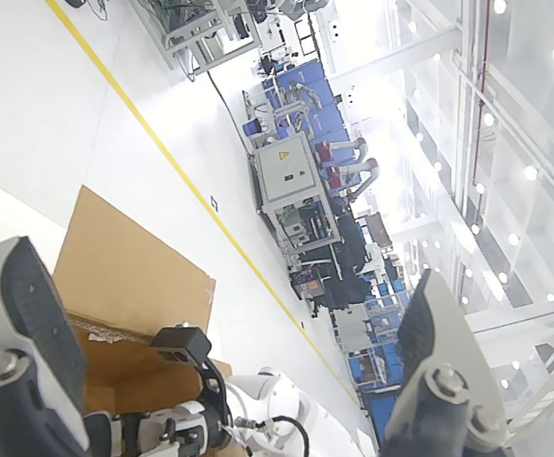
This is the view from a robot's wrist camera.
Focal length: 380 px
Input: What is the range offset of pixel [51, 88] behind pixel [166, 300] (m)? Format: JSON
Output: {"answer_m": 1.18}
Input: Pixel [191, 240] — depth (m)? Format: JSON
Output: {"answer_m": 2.68}
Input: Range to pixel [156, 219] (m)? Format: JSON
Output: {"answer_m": 2.26}
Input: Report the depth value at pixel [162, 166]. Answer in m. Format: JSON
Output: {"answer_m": 2.61}
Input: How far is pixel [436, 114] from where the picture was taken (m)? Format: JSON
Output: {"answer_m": 6.64}
